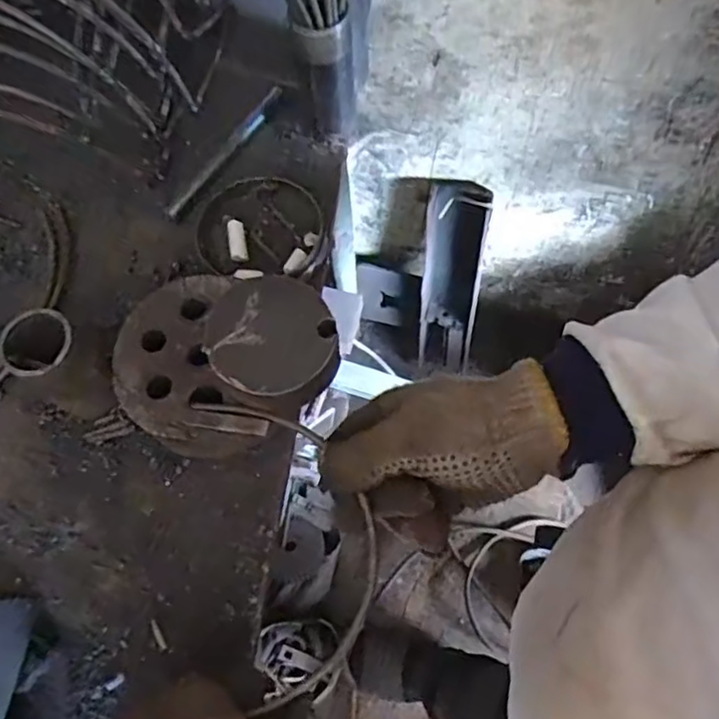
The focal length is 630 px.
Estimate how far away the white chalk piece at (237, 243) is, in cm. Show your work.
Edges: (233, 218), (240, 262)
Real size: about 3.2 cm
Apparent size = sqrt((240 - 233)^2 + (262 - 218)^2) = 45 px
Depth = focal length * real size / apparent size = 630 * 3.2 / 45 = 44.8 cm
